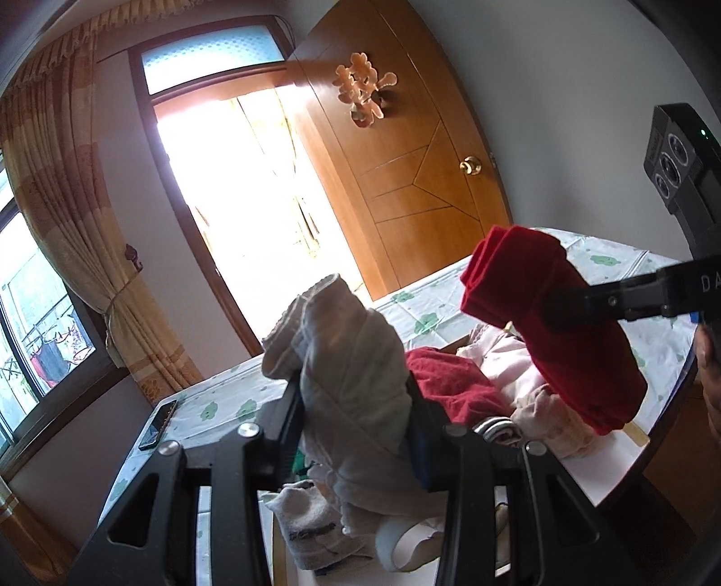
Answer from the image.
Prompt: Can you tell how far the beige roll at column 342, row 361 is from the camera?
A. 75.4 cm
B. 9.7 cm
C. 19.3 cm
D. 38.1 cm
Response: B. 9.7 cm

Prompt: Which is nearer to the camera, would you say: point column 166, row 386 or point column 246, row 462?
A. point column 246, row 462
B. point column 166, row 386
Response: A. point column 246, row 462

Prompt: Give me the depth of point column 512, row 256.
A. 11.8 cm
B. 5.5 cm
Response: A. 11.8 cm

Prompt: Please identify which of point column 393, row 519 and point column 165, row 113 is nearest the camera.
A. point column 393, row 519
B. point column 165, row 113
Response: A. point column 393, row 519

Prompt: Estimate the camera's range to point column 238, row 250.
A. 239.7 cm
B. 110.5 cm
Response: A. 239.7 cm

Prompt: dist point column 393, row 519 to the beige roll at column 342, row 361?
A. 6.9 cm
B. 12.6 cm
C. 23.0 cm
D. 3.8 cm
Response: A. 6.9 cm

